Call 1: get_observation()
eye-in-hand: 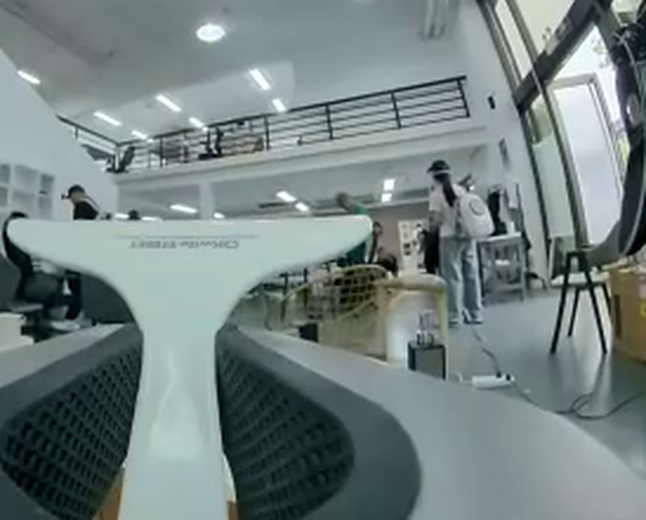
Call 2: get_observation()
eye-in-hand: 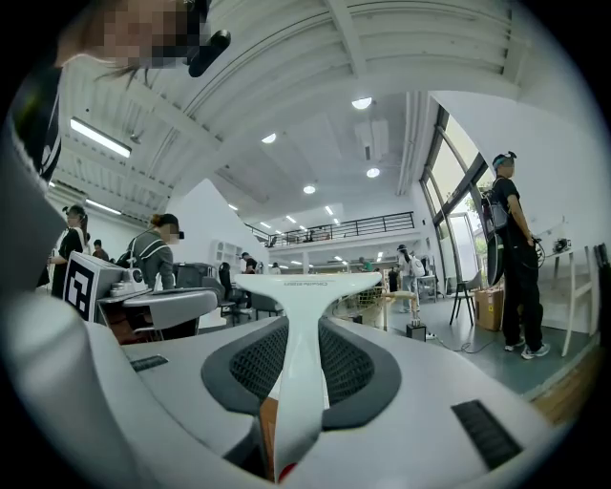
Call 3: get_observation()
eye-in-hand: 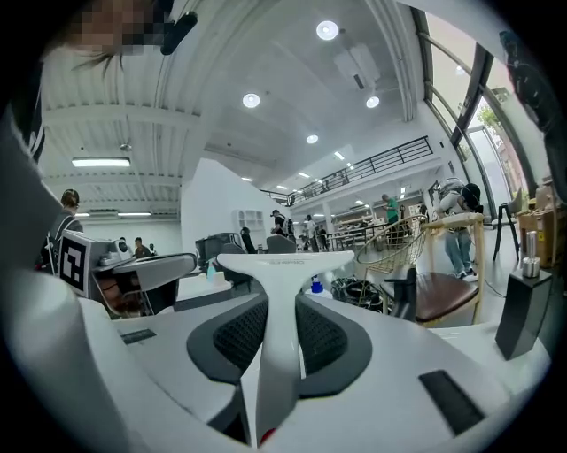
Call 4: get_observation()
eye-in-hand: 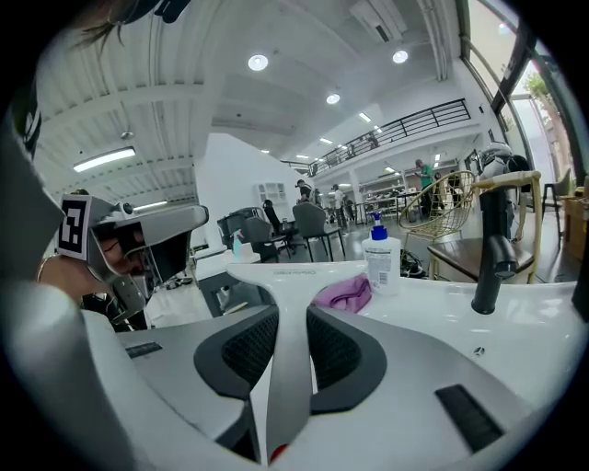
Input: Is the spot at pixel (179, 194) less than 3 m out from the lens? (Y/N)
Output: N
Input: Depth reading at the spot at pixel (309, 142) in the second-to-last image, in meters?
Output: 5.07 m
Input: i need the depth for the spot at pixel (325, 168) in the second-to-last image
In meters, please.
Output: 7.49 m
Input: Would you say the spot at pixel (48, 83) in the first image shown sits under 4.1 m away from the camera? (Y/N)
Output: N
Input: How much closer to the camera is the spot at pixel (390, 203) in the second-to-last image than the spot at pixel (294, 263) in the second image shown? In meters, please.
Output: 4.20 m
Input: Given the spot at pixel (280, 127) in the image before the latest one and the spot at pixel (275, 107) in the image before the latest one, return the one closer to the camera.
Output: the spot at pixel (275, 107) in the image before the latest one
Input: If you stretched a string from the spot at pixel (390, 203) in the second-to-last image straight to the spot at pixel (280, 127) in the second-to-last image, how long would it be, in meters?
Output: 5.15 m
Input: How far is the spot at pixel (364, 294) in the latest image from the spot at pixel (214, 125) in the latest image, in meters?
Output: 7.47 m
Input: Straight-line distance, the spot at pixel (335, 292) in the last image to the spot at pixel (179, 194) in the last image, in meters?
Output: 5.59 m
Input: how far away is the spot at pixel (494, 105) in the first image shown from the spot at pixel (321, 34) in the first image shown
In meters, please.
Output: 3.53 m
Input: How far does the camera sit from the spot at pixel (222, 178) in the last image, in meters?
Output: 2.90 m
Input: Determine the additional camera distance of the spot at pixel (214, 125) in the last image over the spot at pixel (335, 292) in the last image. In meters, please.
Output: 4.31 m
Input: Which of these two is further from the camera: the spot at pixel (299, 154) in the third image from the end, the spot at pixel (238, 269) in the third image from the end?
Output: the spot at pixel (299, 154) in the third image from the end
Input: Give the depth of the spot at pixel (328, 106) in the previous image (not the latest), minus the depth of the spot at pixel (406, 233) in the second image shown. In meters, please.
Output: -1.12 m
